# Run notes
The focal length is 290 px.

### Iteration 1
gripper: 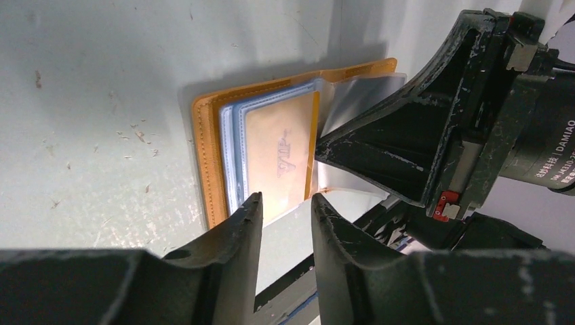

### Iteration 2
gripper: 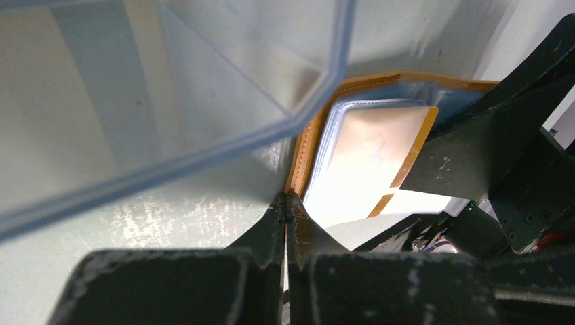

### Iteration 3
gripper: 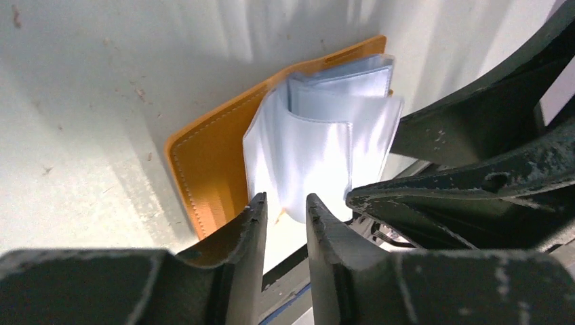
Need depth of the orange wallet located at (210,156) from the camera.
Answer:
Around 15.0 cm.
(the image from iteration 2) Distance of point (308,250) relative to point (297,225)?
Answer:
About 2.1 cm apart.
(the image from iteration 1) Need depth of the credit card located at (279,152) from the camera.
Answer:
Estimated at 17.8 cm.
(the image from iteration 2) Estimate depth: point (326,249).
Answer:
That's 8.0 cm.
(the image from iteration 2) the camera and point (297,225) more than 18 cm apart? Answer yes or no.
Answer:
no
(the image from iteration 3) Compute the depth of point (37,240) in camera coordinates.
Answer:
Approximately 11.5 cm.
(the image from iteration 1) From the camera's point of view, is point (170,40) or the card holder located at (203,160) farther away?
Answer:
The card holder located at (203,160) lies farther out.
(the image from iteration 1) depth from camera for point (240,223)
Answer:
I'd estimate 10.1 cm.
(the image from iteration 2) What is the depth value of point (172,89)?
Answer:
Its depth is about 8.5 cm.
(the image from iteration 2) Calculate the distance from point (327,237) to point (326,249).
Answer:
Estimated: 0.8 cm.
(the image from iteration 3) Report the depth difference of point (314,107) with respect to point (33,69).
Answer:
Roughly 7.1 cm.
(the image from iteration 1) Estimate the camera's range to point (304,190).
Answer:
21.6 cm from the camera.
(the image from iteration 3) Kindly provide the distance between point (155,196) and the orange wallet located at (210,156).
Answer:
Best guess: 3.2 cm.
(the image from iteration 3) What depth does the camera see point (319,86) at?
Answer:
It's roughly 15.8 cm from the lens.
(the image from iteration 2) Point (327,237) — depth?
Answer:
About 8.8 cm from the camera.
